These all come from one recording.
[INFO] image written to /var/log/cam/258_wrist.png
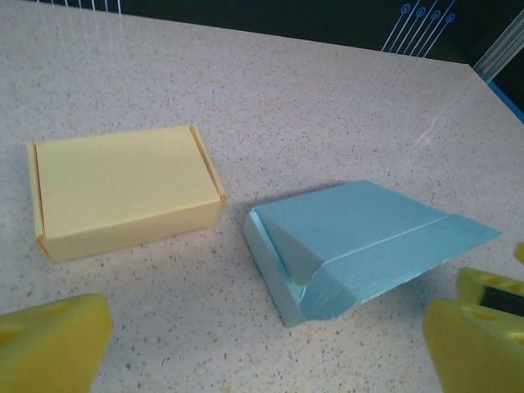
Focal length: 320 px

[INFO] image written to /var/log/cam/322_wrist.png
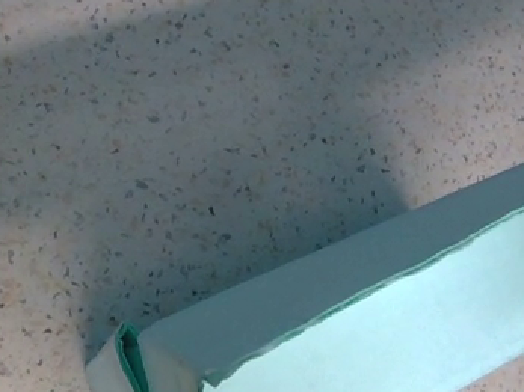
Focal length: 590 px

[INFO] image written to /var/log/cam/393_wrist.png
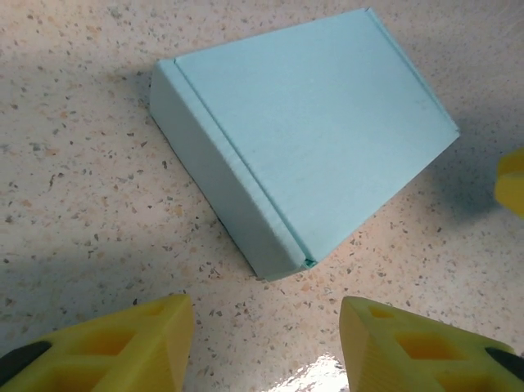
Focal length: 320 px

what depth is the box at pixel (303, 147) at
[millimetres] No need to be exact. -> 141 mm
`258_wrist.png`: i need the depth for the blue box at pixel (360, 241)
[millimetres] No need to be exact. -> 240 mm
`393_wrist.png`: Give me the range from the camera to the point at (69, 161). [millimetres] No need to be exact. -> 140 mm
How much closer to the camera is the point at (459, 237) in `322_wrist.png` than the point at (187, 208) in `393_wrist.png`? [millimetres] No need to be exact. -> 33 mm
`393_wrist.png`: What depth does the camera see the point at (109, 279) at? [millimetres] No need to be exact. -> 131 mm
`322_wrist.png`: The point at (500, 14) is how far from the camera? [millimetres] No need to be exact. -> 308 mm
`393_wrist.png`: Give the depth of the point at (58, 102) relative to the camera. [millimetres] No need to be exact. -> 146 mm
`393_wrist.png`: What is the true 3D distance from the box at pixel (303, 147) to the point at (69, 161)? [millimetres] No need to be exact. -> 104 mm
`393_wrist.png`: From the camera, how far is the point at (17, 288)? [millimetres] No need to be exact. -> 117 mm
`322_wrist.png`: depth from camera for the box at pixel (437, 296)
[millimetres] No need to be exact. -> 134 mm
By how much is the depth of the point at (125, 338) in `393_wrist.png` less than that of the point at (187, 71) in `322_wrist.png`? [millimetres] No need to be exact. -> 164 mm
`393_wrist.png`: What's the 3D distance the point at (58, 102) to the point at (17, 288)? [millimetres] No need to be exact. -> 83 mm
